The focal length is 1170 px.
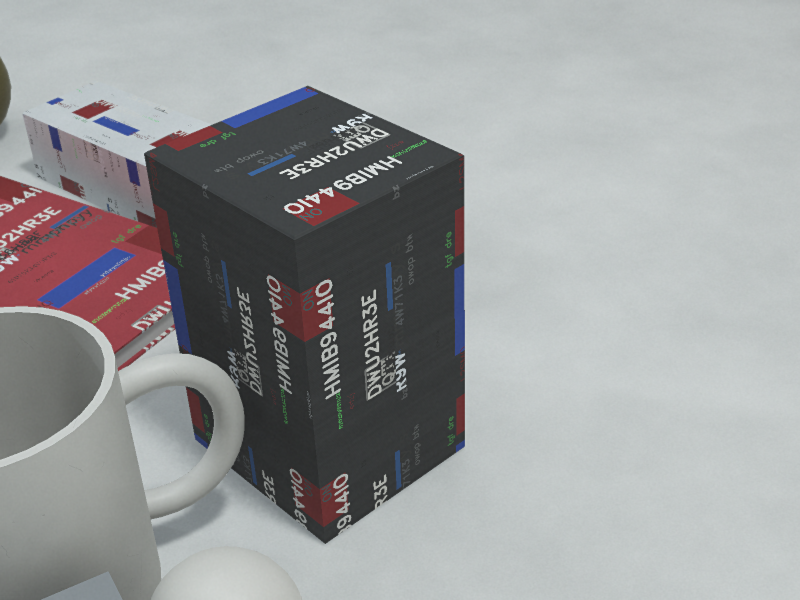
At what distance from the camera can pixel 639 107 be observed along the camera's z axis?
2.158 ft

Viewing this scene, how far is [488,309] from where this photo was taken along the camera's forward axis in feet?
1.65

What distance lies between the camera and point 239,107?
2.216 feet

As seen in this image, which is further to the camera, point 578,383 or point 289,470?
point 578,383

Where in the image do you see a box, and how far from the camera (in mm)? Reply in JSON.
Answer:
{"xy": [320, 297], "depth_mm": 341}

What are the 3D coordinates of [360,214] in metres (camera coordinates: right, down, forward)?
(-0.011, -0.025, 0.339)

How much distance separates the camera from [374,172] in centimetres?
35.3

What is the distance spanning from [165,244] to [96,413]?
3.23 inches

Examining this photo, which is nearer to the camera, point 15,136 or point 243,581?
point 243,581

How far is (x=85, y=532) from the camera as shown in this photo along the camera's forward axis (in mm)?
330

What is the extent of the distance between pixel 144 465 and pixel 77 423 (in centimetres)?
11.7

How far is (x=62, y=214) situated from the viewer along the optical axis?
1.836 feet

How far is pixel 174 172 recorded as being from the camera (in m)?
0.36

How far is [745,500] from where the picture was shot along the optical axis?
0.40 meters

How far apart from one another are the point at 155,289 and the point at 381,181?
0.19 m

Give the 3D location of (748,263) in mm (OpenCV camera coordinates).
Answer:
(157, -16, 525)

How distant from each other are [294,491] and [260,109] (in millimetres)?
129

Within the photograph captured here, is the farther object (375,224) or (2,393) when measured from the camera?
(2,393)
